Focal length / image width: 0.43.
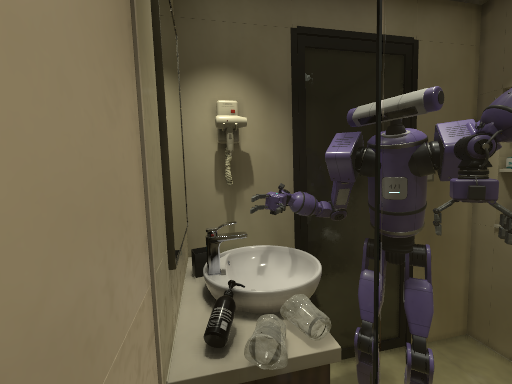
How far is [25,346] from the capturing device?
137mm

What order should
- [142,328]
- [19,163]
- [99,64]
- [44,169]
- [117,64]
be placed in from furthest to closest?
[142,328]
[117,64]
[99,64]
[44,169]
[19,163]

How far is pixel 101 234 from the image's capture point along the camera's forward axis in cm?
24.4

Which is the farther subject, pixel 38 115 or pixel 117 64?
pixel 117 64

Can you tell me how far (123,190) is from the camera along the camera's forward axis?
0.316m

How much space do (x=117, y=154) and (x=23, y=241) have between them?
18.2 centimetres

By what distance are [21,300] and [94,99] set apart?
0.628 feet

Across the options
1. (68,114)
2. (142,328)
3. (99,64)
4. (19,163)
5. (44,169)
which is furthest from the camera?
(142,328)

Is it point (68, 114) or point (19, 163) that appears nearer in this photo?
point (19, 163)

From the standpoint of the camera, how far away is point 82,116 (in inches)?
8.55

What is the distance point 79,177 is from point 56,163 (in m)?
0.033

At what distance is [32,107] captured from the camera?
153 millimetres

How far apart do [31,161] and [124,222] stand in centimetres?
17.7

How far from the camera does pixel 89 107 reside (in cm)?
23.2

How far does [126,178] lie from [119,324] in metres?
0.181

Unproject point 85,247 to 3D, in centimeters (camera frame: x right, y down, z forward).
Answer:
(-14.9, 4.9, 21.0)

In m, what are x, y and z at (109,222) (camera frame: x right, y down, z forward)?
(-0.162, 0.034, 0.265)

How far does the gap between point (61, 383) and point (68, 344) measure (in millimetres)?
23

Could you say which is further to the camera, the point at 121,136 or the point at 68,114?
the point at 121,136

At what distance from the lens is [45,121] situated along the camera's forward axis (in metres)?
0.165

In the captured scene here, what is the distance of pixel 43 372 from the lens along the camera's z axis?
15.0cm

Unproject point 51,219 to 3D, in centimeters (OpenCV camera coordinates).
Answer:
(-14.1, 1.9, 16.6)

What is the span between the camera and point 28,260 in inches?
5.62
